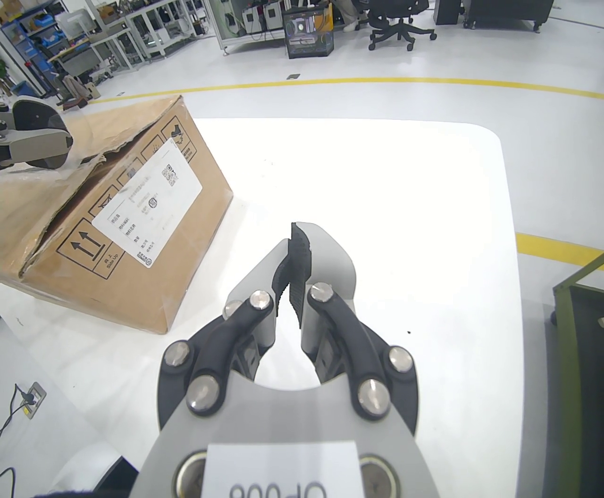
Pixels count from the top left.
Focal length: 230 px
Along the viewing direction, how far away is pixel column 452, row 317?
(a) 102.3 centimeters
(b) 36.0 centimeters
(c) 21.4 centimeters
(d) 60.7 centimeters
c
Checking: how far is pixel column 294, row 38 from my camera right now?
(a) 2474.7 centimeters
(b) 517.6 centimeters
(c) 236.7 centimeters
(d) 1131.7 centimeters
c
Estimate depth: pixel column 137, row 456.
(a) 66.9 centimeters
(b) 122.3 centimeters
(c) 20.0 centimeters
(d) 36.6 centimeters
c
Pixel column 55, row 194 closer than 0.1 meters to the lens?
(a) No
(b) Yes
a
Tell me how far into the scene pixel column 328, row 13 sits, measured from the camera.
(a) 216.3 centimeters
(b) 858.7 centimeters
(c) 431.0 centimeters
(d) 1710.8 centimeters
a
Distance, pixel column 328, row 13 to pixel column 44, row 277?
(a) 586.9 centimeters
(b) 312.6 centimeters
b
